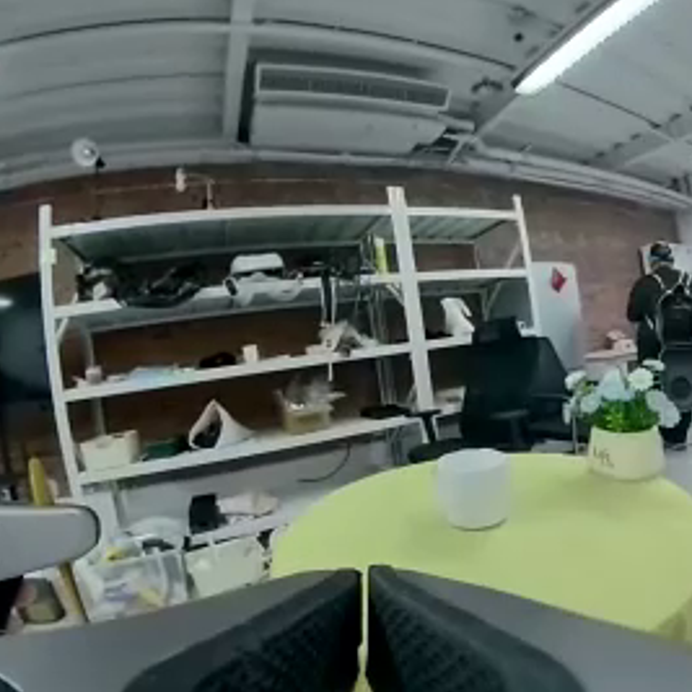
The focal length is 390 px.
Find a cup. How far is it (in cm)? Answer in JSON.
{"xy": [478, 485], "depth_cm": 52.4}
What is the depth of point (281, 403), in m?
2.362
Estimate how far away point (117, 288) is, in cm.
188.9
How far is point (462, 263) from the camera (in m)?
3.393
